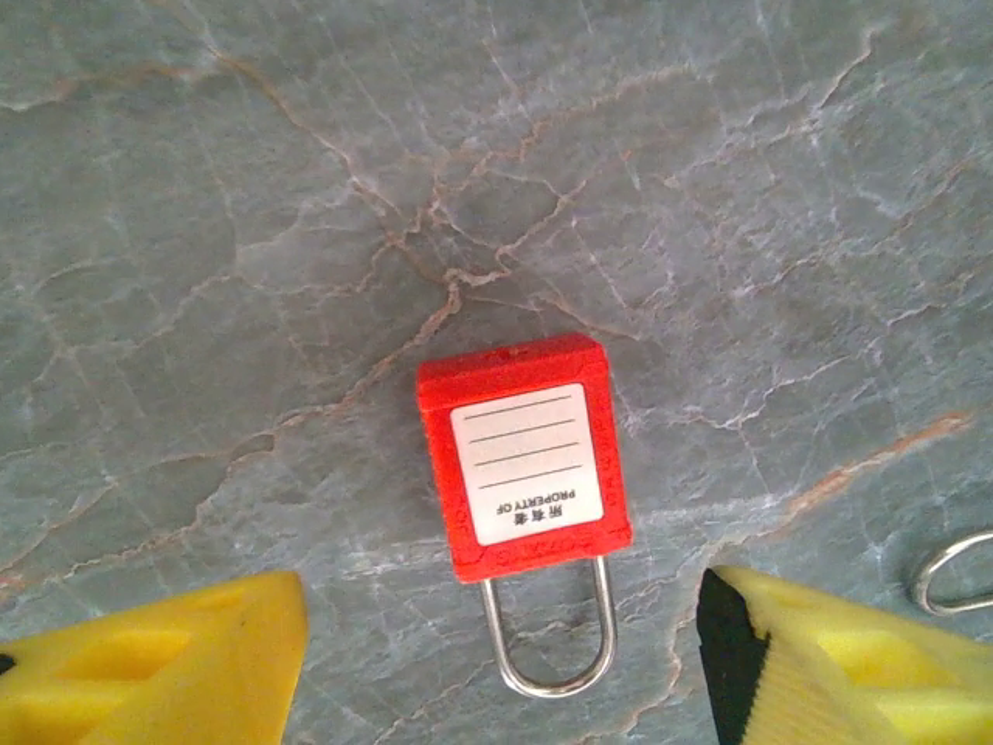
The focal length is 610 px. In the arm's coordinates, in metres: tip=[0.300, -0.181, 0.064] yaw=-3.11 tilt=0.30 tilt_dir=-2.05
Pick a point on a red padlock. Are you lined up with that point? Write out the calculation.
Red padlock: pixel (526, 457)
Going straight down, the gripper lands at: (474, 515)
Gap right in the picture ~ 0.010 m
Gap up in the picture ~ 0.013 m
Picture right, in the arm's axes = (cos(yaw), sin(yaw)) = (cos(-3.11), sin(-3.11)) = (-1.000, -0.032)
Picture up, in the arm's axes = (-sin(yaw), cos(yaw)) = (0.032, -1.000)
Move = gap right * picture right + gap up * picture up = 0.010 * (-1.000, -0.032) + 0.013 * (0.032, -1.000) = (-0.010, -0.013) m
New position = tip + move = (0.300, -0.181) + (-0.010, -0.013) = (0.290, -0.194) m
Length of the move = sqrt((-0.010)**2 + (-0.013)**2) = 0.016 m
Lined up (within 0.02 m)? 0.016 < 0.02, so yes
